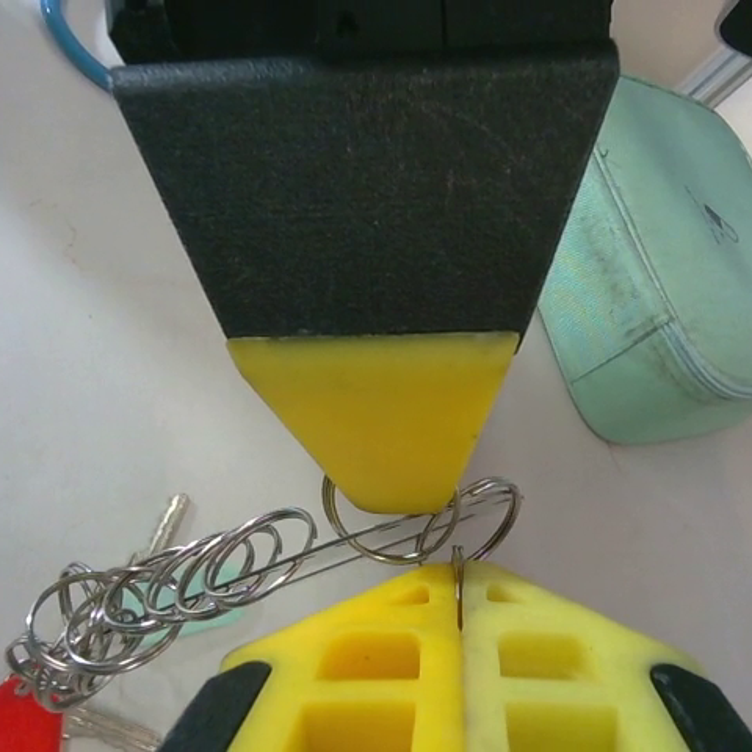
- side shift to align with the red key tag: 135 mm left.
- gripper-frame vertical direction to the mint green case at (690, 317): Down.
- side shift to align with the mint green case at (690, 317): 132 mm right.
